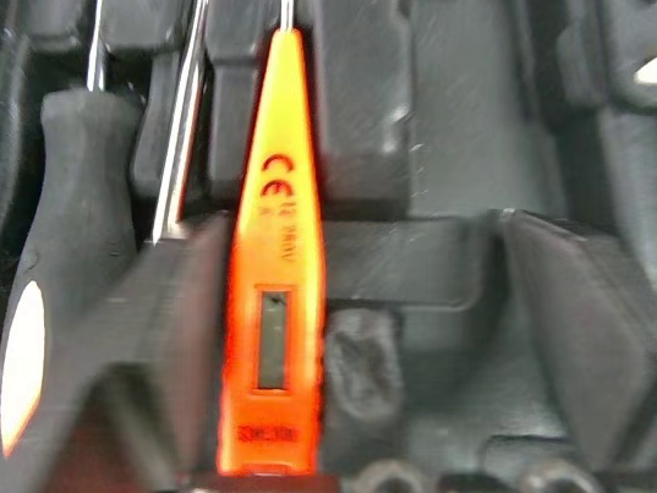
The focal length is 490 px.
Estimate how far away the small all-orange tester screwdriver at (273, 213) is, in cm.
8.9
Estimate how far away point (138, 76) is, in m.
0.10
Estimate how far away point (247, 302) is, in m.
0.09
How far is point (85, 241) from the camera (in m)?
0.09
